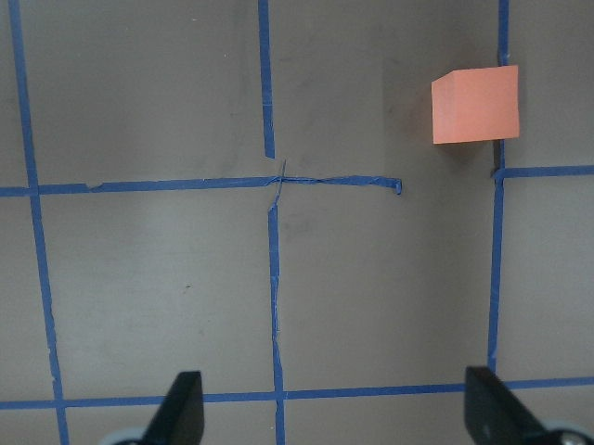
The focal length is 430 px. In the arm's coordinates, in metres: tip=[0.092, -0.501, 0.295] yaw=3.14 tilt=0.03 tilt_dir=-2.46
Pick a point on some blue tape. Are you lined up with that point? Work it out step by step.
Blue tape: at (263, 34)
Spot straight below the gripper: (306, 255)
Offset right in the picture ≈ -0.037 m
Offset up in the picture ≈ 0.222 m
Picture right, in the arm's axes = (cos(yaw), sin(yaw)) = (cos(3.14), sin(3.14)) = (-1.000, 0.002)
Picture up, in the arm's axes = (-sin(yaw), cos(yaw)) = (-0.002, -1.000)
Move = offset right × picture right + offset up × picture up = -0.037 × (-1.000, 0.002) + 0.222 × (-0.002, -1.000) = (0.037, -0.222) m
Goal = tip + move = (0.092, -0.501) + (0.037, -0.222) = (0.129, -0.723) m
Distance to move = √(0.037² + (-0.222)²) = 0.225 m
Lined up (within 0.02 m)? 0.225 ≥ 0.02, so no
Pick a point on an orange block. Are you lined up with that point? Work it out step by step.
Orange block: at (475, 101)
Spot straight below the gripper: (306, 255)
Offset right in the picture ≈ 0.151 m
Offset up in the picture ≈ 0.143 m
Picture right, in the arm's axes = (cos(yaw), sin(yaw)) = (cos(3.14), sin(3.14)) = (-1.000, 0.002)
Picture up, in the arm's axes = (-sin(yaw), cos(yaw)) = (-0.002, -1.000)
Move = offset right × picture right + offset up × picture up = 0.151 × (-1.000, 0.002) + 0.143 × (-0.002, -1.000) = (-0.151, -0.143) m
Goal = tip + move = (0.092, -0.501) + (-0.151, -0.143) = (-0.059, -0.644) m
Distance to move = √((-0.151)² + (-0.143)²) = 0.208 m
Lined up (within 0.02 m)? 0.208 ≥ 0.02, so no
